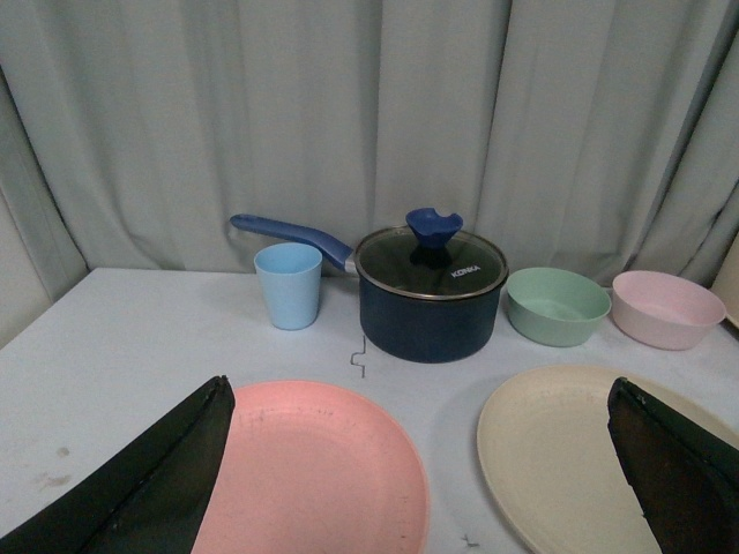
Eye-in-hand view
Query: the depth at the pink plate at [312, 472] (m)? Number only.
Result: 0.37
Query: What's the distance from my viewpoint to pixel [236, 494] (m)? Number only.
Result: 0.36
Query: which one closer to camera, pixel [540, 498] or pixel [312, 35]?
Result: pixel [540, 498]
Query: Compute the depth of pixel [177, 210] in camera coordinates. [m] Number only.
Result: 0.59
